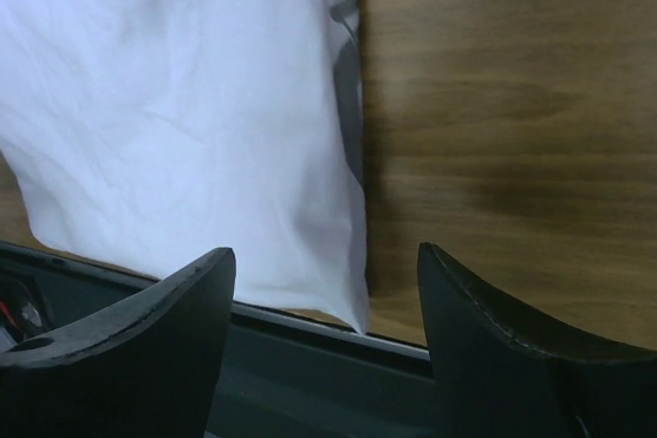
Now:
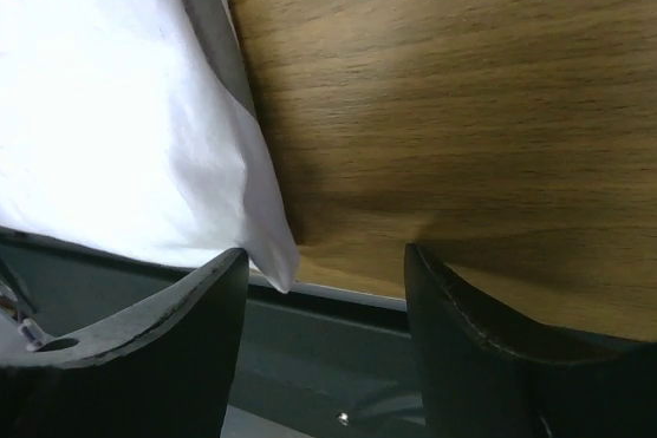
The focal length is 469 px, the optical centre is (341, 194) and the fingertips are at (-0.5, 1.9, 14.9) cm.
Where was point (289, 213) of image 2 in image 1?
[365, 269]
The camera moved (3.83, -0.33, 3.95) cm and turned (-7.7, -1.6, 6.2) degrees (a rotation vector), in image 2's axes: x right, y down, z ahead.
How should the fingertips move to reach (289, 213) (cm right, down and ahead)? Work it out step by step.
In image 1: (365, 269)
Lens distortion: small
Without the rotation = (365, 269) rotated by (7.7, 1.6, -6.2) degrees = (382, 202)
Parallax in x = 382 - 289 = 93 px
Pixels from centre = 382 - 341 = 41 px
Depth = (focal length · move right - pixels from centre · move ahead) / parallax = (469 · 3.83 - 41 · 3.95) / 93 = (1796.27 - 161.95) / 93 = 1634.32 / 93 = 17.6 cm
Right of the camera = (x - centre x) · depth / focal length = (289 - 341) · 17.6 / 469 = -2.0 cm
Down from the camera = (y - centre y) · depth / focal length = (213 - 194) · 17.6 / 469 = 0.7 cm
From the fingertips = (right, down, depth) - fingertips = (-2.0, 0.7, 17.6) - (-0.5, 1.9, 14.9) = (-1.5, -1.2, 2.7) cm
Between the fingers? no
